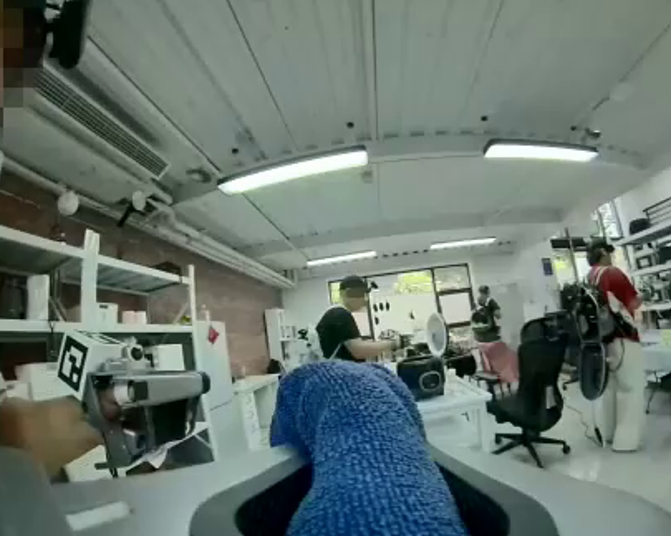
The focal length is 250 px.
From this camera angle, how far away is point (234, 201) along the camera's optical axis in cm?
295.1

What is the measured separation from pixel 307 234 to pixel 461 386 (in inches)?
133.10

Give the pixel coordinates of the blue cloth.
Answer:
(353, 477)

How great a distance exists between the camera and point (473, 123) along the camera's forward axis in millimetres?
1942

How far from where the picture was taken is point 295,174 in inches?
79.34

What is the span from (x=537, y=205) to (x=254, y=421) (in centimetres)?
537.0

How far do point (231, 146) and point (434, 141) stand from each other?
1.773m

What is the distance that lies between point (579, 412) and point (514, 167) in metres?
2.927

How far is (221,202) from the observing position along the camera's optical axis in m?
2.935

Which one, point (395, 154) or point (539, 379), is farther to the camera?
point (395, 154)

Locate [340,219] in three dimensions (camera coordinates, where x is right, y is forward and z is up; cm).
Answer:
(6.7, 375.3, 72.3)

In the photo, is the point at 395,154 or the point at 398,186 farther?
the point at 398,186

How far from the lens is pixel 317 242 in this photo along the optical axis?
4.164m

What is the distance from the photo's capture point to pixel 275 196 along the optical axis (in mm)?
3001

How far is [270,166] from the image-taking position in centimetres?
192.8

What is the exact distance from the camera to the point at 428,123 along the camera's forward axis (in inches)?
79.05

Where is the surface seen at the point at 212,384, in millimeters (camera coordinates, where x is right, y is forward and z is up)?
(-1242, 2205, -1086)

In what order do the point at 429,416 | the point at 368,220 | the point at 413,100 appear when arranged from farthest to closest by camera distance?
the point at 368,220 > the point at 413,100 > the point at 429,416
